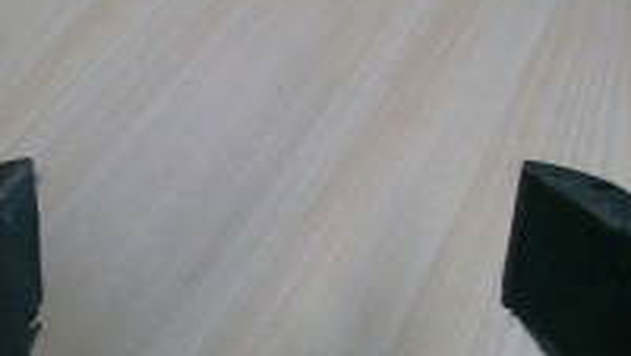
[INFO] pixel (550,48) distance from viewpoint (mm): 211
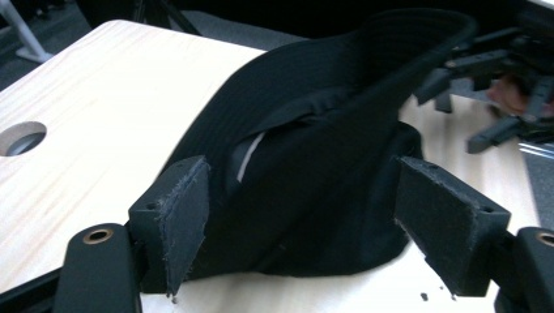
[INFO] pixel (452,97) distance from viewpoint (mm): 366
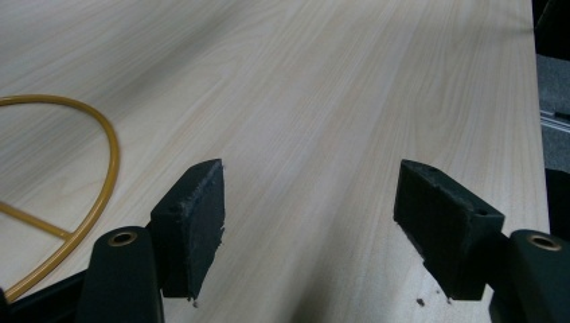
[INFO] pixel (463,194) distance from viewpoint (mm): 76
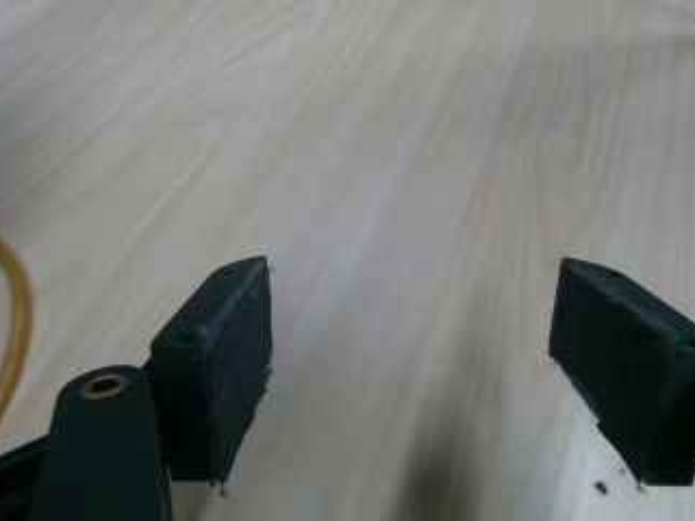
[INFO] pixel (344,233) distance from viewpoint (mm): 185
